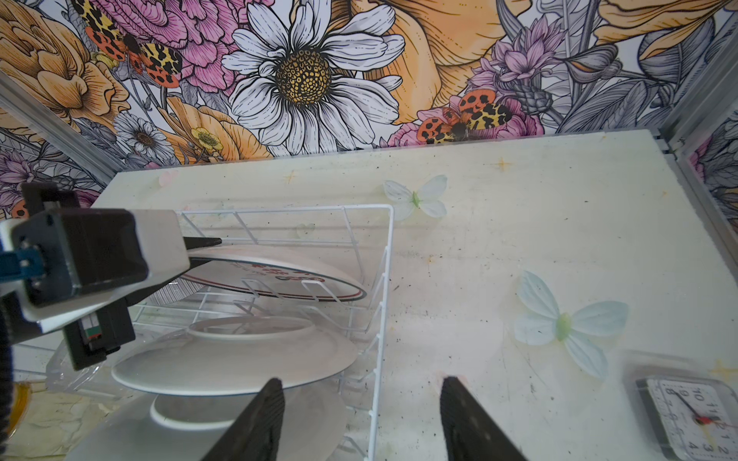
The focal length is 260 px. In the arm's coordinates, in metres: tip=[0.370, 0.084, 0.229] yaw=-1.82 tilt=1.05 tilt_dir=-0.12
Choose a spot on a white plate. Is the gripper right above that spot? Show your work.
White plate: pixel (273, 343)
Spot straight below the gripper: (406, 410)
Gap right in the image ≈ -0.087 m
Gap up in the image ≈ 0.040 m
Image right, in the arm's axes = (cos(yaw), sin(yaw)) = (cos(-1.82), sin(-1.82)) = (-0.247, -0.969)
Image up, in the arm's axes = (-sin(yaw), cos(yaw)) = (0.969, -0.247)
Move = gap right · image right + gap up · image up = -0.087 · (-0.247, -0.969) + 0.040 · (0.969, -0.247) = (0.060, 0.074) m
Target = tip + move = (0.370, 0.084) + (0.060, 0.074) = (0.430, 0.158) m
Distance to move = √(0.060² + 0.074²) = 0.095 m
Lined up (within 0.02 m)? 0.095 ≥ 0.02, so no
